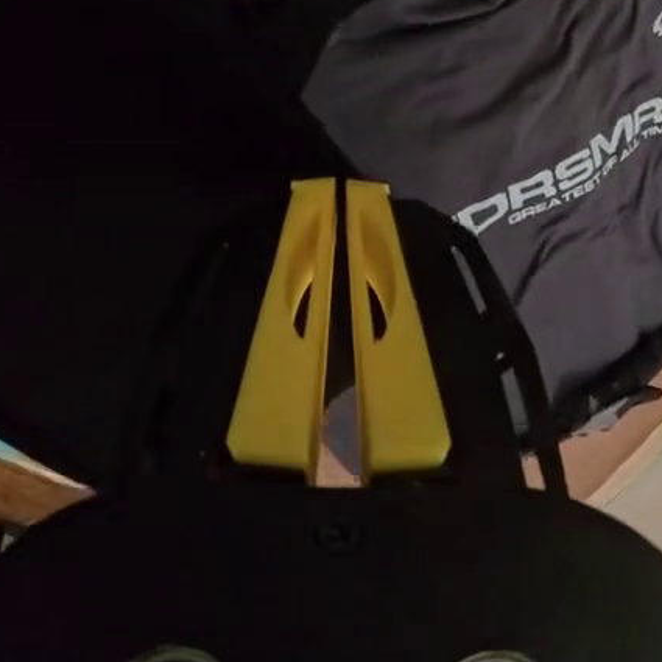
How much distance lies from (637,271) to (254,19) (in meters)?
0.525

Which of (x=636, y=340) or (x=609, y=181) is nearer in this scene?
(x=609, y=181)

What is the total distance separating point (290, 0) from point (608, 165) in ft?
1.092

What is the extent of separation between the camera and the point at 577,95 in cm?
28.9

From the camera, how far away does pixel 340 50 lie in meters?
0.223

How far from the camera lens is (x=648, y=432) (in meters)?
0.858

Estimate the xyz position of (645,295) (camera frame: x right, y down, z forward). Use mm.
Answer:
(424, -20, 506)

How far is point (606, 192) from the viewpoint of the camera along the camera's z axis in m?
0.367

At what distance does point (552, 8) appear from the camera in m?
0.237

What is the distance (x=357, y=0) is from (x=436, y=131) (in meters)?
0.115

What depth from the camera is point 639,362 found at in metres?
0.554

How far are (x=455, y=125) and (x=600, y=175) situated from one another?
17.9 centimetres

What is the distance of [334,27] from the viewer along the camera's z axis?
20.8 cm

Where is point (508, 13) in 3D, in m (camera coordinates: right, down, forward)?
(0.129, -0.213, 0.232)

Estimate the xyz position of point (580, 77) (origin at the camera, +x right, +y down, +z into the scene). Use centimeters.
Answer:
(20.9, -19.3, 27.8)

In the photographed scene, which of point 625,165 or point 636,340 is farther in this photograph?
point 636,340

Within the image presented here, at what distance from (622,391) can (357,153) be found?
1.719 ft

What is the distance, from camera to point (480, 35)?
0.238 m

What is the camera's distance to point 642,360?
0.553 meters

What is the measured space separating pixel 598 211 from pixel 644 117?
0.346 feet
